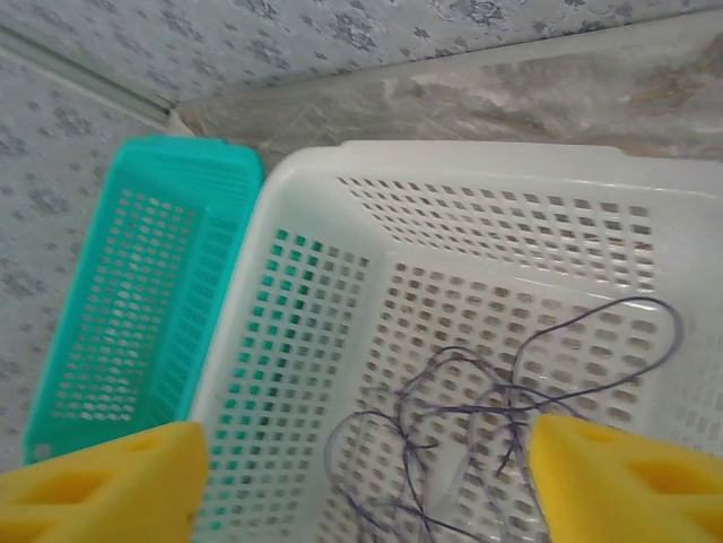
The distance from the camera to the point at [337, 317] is 0.319 m.
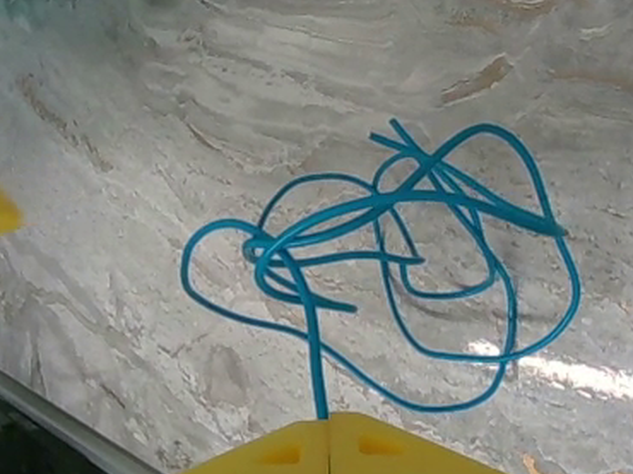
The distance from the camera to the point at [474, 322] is 0.205 m.
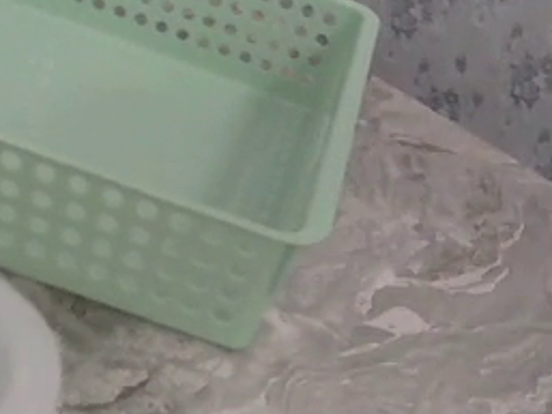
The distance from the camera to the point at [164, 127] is 0.516 m.
